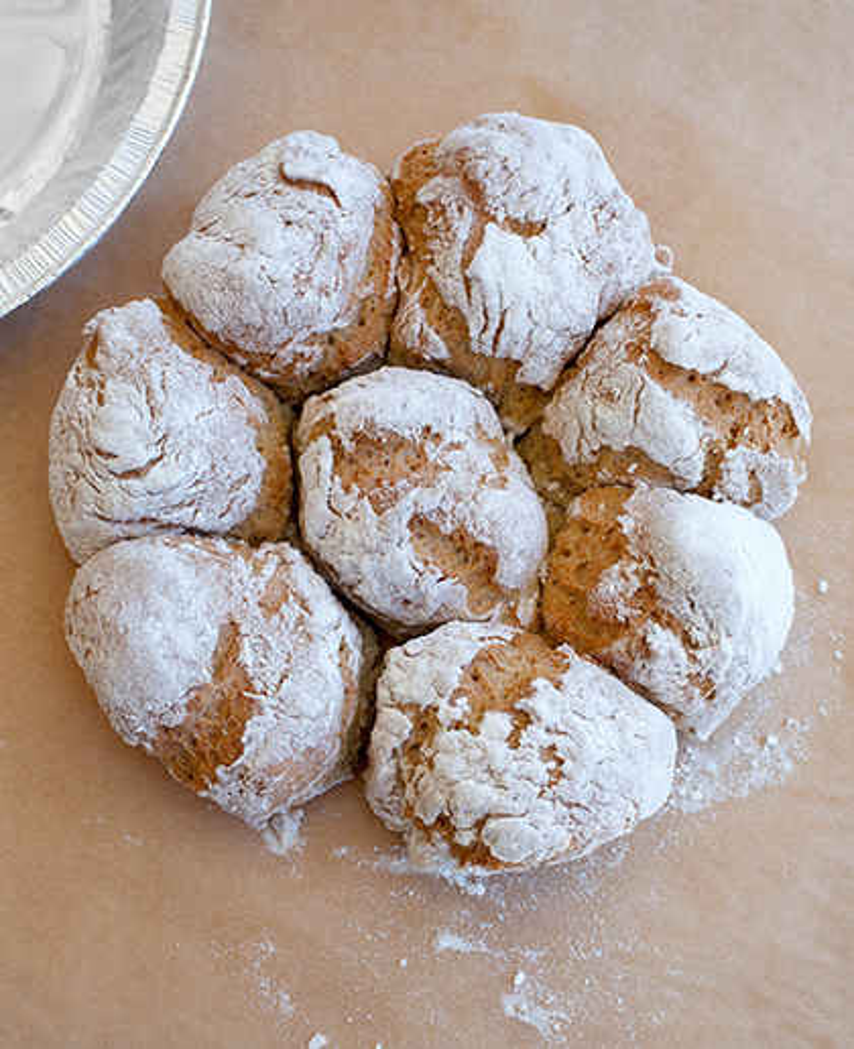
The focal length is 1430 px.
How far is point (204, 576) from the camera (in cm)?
40.0
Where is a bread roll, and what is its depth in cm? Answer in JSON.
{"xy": [513, 253], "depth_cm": 41.0}
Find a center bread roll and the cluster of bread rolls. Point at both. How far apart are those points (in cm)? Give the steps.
Center bread roll: at (419, 503), depth ≈ 40.3 cm
Cluster of bread rolls: at (428, 499), depth ≈ 40.3 cm
Offset across the image ≈ 0.3 cm
Depth offset = 40.3 − 40.3 = 0.0 cm
Total distance = √(offset across the image² + depth offset²) = √(0.3² + 0.0²) = 0.3 cm
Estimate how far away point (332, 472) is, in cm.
41.0
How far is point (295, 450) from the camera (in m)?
0.43
